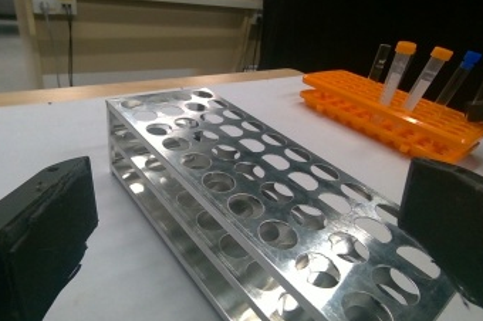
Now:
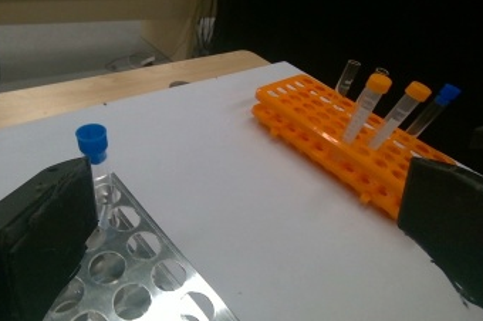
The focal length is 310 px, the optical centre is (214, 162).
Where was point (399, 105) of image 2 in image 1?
[427, 68]
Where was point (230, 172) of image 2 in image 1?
[284, 130]
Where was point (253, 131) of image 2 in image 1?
[301, 110]
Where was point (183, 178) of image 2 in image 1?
hidden
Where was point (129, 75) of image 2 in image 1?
[196, 79]
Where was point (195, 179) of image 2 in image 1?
hidden
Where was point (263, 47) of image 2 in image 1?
hidden
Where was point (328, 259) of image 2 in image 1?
[373, 182]
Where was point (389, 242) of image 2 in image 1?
hidden
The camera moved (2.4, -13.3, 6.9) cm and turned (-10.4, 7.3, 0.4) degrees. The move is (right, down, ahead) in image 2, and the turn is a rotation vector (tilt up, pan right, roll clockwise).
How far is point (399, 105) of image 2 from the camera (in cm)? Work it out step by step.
Same point in image 1: (427, 68)
Lens distortion: small
With the camera's turn undone = (427, 68) rotated by (10.4, -7.3, -0.4) degrees = (385, 11)
Disparity in y = 11 - 105 = -94 px
Pixels from centre = 11 - 162 = -151 px
Depth = (focal length · move down - pixels from centre · move ahead) / disparity = (310 · (-13.3) - (-151) · 6.9) / (-94) = (-4123 - (-1041.9)) / (-94) = -3081.1 / (-94) = 32.8 cm
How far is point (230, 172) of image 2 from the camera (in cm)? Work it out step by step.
Same point in image 1: (284, 130)
Lens distortion: small
With the camera's turn undone = (284, 130) rotated by (10.4, -7.3, -0.4) degrees = (245, 72)
Disparity in y = 72 - 172 = -100 px
Pixels from centre = 72 - 162 = -90 px
Depth = (focal length · move down - pixels from centre · move ahead) / disparity = (310 · (-13.3) - (-90) · 6.9) / (-100) = (-4123 - (-621)) / (-100) = -3502 / (-100) = 35.0 cm
